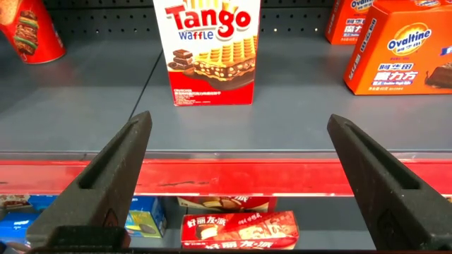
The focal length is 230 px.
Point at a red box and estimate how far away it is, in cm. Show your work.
Pixel: (256, 230)
Endpoints: (181, 230), (297, 230)
Span in pixels = 297 - 181 = 116 px
Physical span ≈ 25.1 cm
Distance = focal length · physical span / span in pixels = 230 · 25.1 / 116 = 49.8 cm
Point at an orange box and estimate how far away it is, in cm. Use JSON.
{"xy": [400, 61], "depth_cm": 26.7}
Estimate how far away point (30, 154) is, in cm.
24.0
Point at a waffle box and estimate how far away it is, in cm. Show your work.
Pixel: (207, 27)
Endpoints: (164, 52), (256, 52)
Span in pixels = 256 - 164 = 92 px
Physical span ≈ 10.0 cm
Distance = focal length · physical span / span in pixels = 230 · 10.0 / 92 = 25.0 cm
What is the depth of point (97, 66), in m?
0.37
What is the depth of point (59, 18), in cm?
43.3
